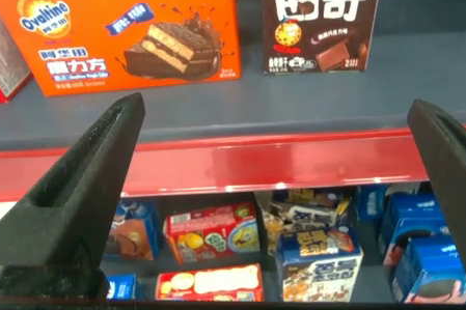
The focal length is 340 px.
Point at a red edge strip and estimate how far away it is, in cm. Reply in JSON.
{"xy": [262, 163], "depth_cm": 23.8}
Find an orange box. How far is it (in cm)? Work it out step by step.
Location: (120, 23)
Opposite edges: (11, 32), (235, 12)
Size in pixels = sqrt((235 - 11)^2 + (32 - 12)^2) = 225 px
Physical size: about 16.7 cm
Depth = focal length * physical size / size in pixels = 340 * 16.7 / 225 = 25.2 cm
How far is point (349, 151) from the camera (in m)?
0.236
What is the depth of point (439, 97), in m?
0.254
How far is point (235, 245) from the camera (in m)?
0.566
